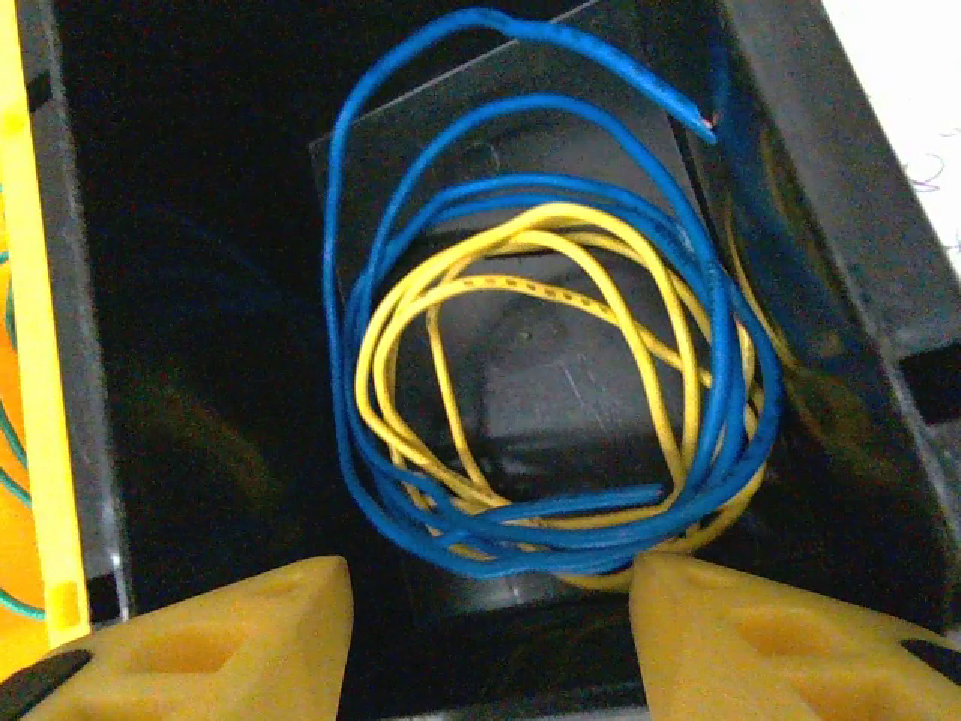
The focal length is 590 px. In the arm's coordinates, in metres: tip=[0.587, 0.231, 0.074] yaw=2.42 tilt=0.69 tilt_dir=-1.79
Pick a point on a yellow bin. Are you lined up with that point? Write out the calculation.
Yellow bin: pixel (38, 376)
Where the gripper would land if it went straight down: (571, 535)
Gap right in the image ≈ -0.071 m
Gap up in the image ≈ 0.034 m
Image right, in the arm's axes = (cos(yaw), sin(yaw)) = (cos(2.42), sin(2.42)) = (-0.751, 0.661)
Image up, in the arm's axes = (-sin(yaw), cos(yaw)) = (-0.661, -0.751)
Move = gap right * image right + gap up * image up = -0.071 * (-0.751, 0.661) + 0.034 * (-0.661, -0.751) = (0.031, -0.072) m
Target = tip + move = (0.587, 0.231) + (0.031, -0.072) = (0.618, 0.159) m
Distance to move = sqrt(0.031^2 + (-0.072)^2) = 0.078 m
Lined up (within 0.02 m)? 0.078 >= 0.02, so no
